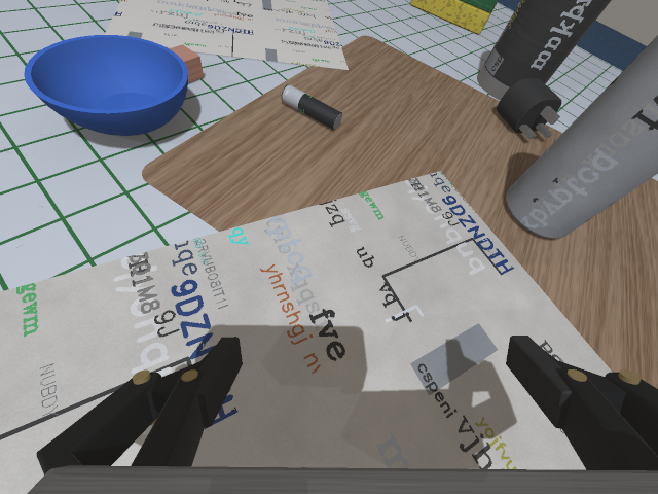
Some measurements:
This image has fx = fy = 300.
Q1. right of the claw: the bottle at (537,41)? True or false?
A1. True

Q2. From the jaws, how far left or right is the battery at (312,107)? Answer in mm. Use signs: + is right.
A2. -37

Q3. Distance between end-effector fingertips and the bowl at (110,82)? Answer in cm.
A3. 24.8

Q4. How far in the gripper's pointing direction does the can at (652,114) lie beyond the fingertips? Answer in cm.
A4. 6.1

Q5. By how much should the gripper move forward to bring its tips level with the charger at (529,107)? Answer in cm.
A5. 19.7

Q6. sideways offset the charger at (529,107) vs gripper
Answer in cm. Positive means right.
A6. +15.4

